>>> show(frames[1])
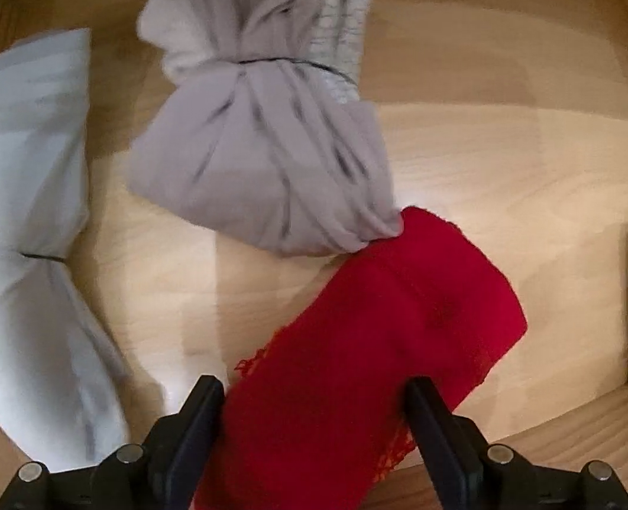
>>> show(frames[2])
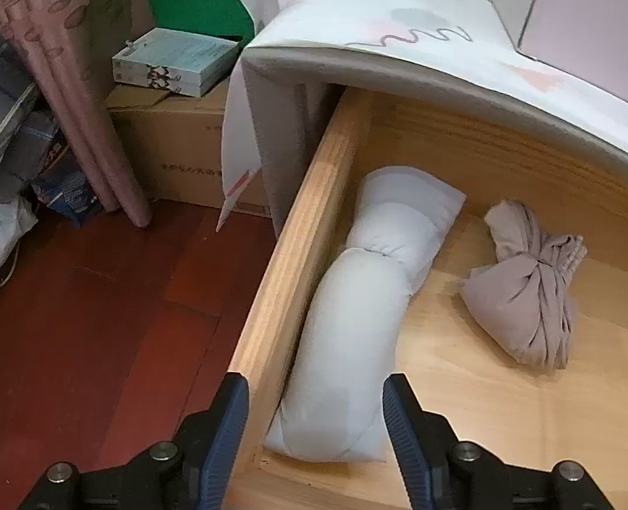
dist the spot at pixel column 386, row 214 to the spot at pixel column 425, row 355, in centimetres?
9.0 cm

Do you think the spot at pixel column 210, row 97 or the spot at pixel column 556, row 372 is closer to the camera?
the spot at pixel column 556, row 372

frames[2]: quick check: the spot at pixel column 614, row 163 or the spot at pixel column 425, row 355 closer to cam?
the spot at pixel column 614, row 163

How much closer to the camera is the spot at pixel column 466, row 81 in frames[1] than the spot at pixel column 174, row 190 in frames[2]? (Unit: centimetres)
53.5 cm

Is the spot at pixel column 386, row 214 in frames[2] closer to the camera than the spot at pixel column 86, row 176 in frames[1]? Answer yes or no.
no

